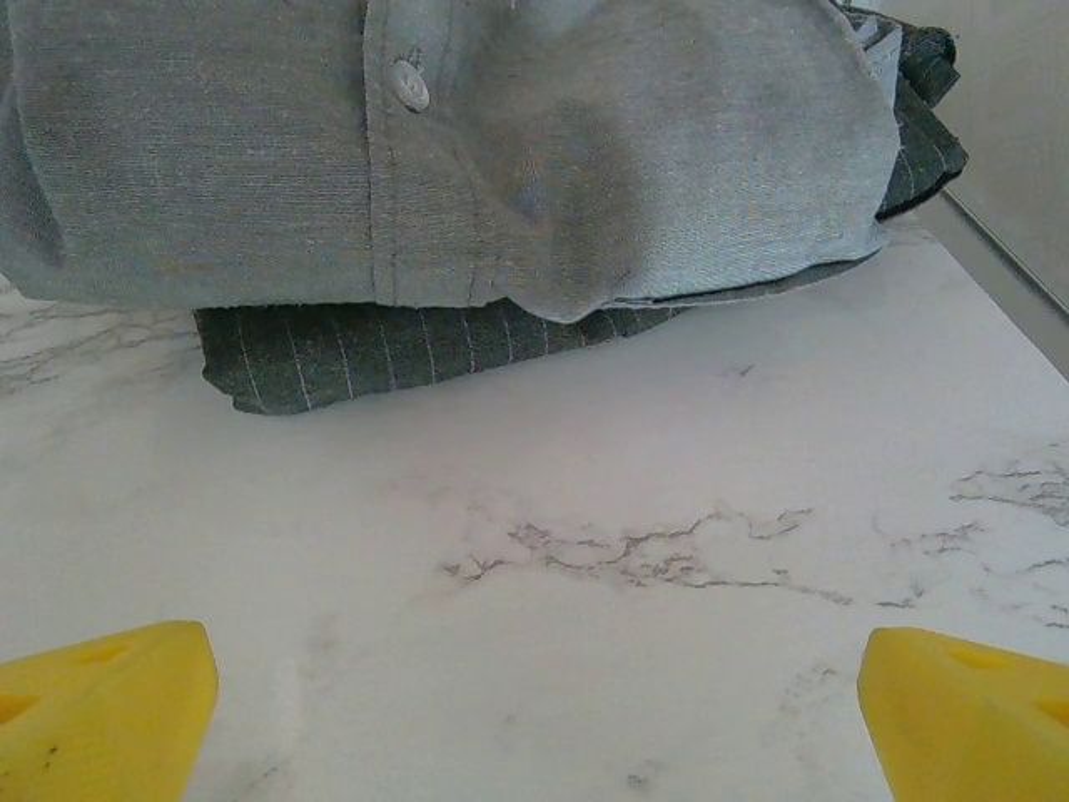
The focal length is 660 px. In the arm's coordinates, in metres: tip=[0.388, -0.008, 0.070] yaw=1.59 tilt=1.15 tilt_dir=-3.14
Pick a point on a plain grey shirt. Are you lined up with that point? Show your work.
Plain grey shirt: at (501, 151)
Where the gripper would land, going straight down: (532, 758)
Error right in the picture ≈ -0.010 m
Error up in the picture ≈ 0.121 m
Picture right, in the arm's axes = (cos(yaw), sin(yaw)) = (cos(1.59), sin(1.59)) = (-0.019, 1.000)
Picture up, in the arm's axes = (-sin(yaw), cos(yaw)) = (-1.000, -0.019)
Move = error right × picture right + error up × picture up = -0.010 × (-0.019, 1.000) + 0.121 × (-1.000, -0.019) = (-0.121, -0.012) m
Goal = tip + move = (0.388, -0.008) + (-0.121, -0.012) = (0.267, -0.020) m
Length of the move = √((-0.121)² + (-0.012)²) = 0.122 m
Lined up (within 0.02 m)? 0.122 ≥ 0.02, so no
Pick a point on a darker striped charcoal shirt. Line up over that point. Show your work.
Darker striped charcoal shirt: at (334, 360)
Where the gripper would land, going straight down: (532, 758)
Error right in the picture ≈ -0.053 m
Error up in the picture ≈ 0.090 m
Picture right, in the arm's axes = (cos(yaw), sin(yaw)) = (cos(1.59), sin(1.59)) = (-0.019, 1.000)
Picture up, in the arm's axes = (-sin(yaw), cos(yaw)) = (-1.000, -0.019)
Move = error right × picture right + error up × picture up = -0.053 × (-0.019, 1.000) + 0.090 × (-1.000, -0.019) = (-0.089, -0.055) m
Goal = tip + move = (0.388, -0.008) + (-0.089, -0.055) = (0.299, -0.063) m
Length of the move = √((-0.089)² + (-0.055)²) = 0.105 m
Lined up before moving (within 0.02 m)? 0.105 ≥ 0.02, so no
